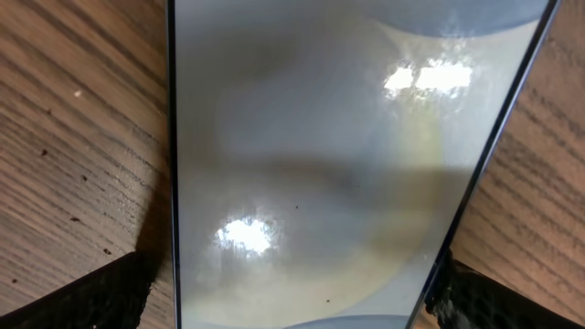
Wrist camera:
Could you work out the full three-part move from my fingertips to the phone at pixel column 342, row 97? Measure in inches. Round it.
1 in to the right, 2 in up and 0 in forward

